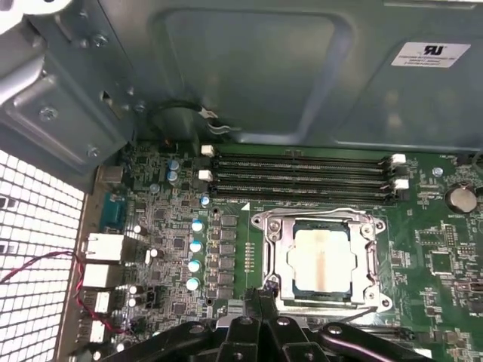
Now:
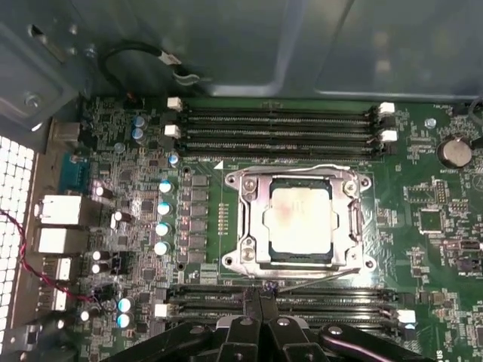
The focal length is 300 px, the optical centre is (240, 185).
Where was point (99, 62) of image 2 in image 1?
[147, 117]
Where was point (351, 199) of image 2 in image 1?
[367, 241]
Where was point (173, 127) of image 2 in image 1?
[206, 172]
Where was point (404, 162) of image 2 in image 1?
[415, 207]
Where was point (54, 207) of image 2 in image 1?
[99, 244]
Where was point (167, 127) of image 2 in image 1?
[201, 171]
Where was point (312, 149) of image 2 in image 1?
[331, 194]
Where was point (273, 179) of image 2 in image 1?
[296, 221]
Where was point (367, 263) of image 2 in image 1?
[384, 302]
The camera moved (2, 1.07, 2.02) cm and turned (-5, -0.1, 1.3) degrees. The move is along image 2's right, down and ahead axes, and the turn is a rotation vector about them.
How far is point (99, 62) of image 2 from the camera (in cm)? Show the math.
In image 1: (147, 117)
Lens distortion: small
Without the rotation = (147, 117) rotated by (5, 0.1, -1.3) degrees = (144, 91)
Parallax in x = 144 - 99 = 45 px
Pixels from centre = 144 - 240 = -96 px
Depth = (focal length · move right - pixels from centre · move ahead) / parallax = (300 · 2 - (-96) · 2.02) / 45 = (600 - (-193.92)) / 45 = 793.92 / 45 = 17.6 cm
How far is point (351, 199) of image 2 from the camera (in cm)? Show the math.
In image 1: (367, 241)
Lens distortion: small
Without the rotation = (367, 241) rotated by (5, 0.1, -1.3) degrees = (367, 211)
Parallax in x = 367 - 351 = 16 px
Pixels from centre = 367 - 240 = 127 px
Depth = (focal length · move right - pixels from centre · move ahead) / parallax = (300 · 2 - 127 · 2.02) / 16 = (600 - 256.54) / 16 = 343.46 / 16 = 21.5 cm
